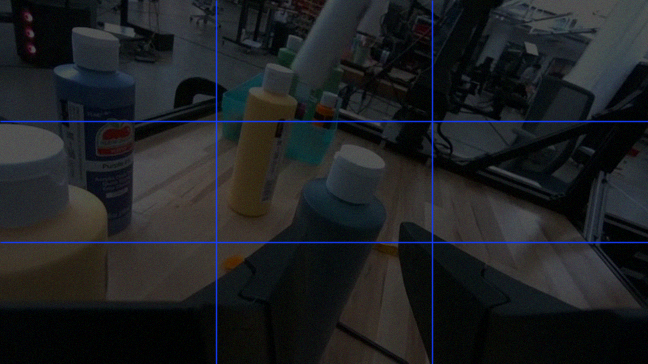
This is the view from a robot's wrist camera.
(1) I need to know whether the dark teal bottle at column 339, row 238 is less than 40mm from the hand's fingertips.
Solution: No
